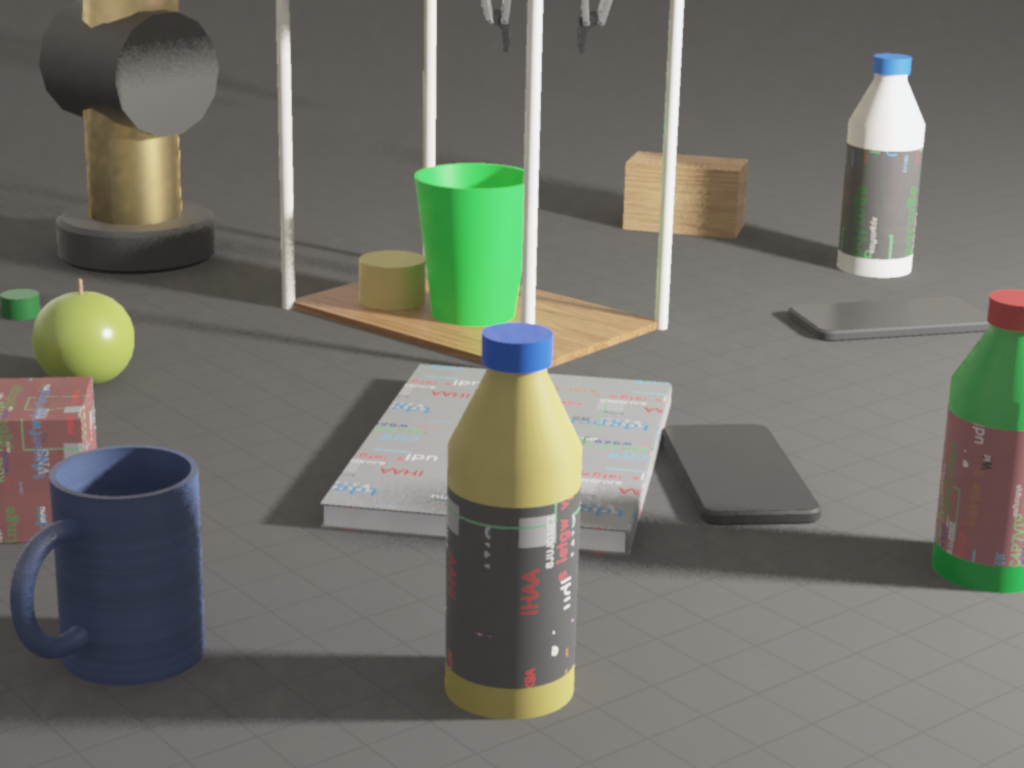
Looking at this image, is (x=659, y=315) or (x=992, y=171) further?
(x=992, y=171)

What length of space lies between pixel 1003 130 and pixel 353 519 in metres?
1.371

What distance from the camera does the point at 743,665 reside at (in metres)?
0.838

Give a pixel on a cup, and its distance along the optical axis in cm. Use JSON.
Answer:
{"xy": [472, 240], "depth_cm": 128.6}

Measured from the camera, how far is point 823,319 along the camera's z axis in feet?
4.402

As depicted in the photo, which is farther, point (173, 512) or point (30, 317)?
point (30, 317)

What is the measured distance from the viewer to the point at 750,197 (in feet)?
5.764

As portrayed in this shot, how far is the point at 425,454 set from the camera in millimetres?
1045

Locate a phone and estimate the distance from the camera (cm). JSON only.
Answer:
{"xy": [739, 475], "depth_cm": 104.2}

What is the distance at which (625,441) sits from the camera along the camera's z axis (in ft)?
3.518

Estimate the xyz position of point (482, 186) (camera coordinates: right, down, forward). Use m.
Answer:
(-0.022, -0.148, 1.352)

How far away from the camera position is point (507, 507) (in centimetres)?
75.4

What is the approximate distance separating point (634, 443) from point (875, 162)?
0.497m

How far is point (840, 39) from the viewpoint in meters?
2.809

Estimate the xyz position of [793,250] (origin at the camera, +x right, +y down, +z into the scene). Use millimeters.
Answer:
(245, -116, 1566)

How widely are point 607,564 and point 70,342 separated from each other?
414 millimetres

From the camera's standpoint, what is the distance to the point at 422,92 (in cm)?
227.9

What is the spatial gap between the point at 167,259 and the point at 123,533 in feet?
2.288

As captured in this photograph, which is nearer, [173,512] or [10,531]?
[173,512]
